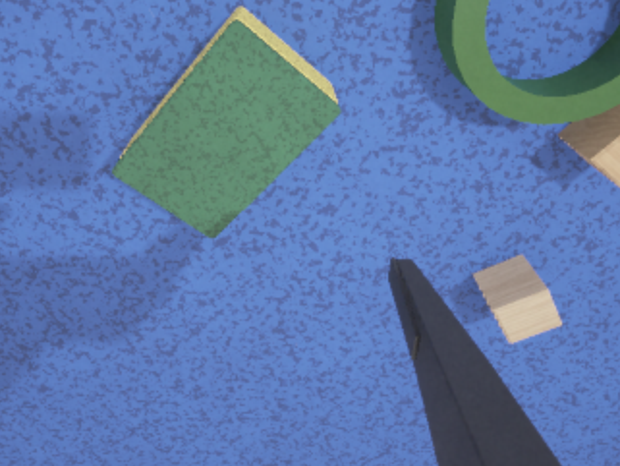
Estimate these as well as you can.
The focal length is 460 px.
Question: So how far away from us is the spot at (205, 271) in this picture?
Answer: 284 millimetres

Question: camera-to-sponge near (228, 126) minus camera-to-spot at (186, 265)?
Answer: -92 millimetres

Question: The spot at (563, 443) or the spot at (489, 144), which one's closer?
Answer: The spot at (489, 144)

